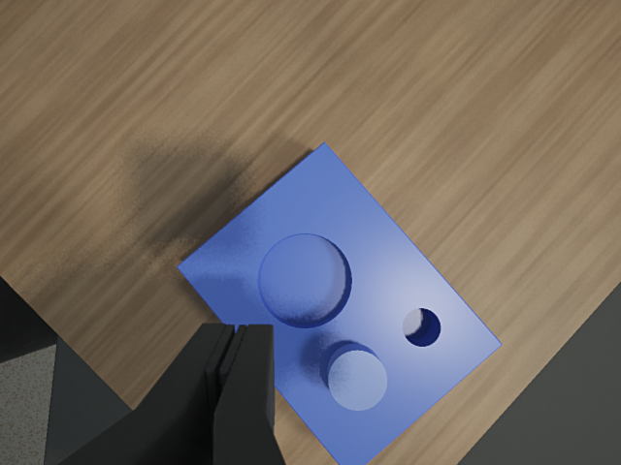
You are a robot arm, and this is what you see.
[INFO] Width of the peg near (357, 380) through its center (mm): 20
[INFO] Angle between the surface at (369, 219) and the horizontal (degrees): 0
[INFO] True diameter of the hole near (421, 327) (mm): 14
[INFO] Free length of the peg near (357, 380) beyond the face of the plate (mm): 9
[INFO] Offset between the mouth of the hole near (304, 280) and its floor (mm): 6
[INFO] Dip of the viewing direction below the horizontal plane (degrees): 86
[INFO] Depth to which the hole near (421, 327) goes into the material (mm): 12
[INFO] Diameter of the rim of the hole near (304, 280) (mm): 35
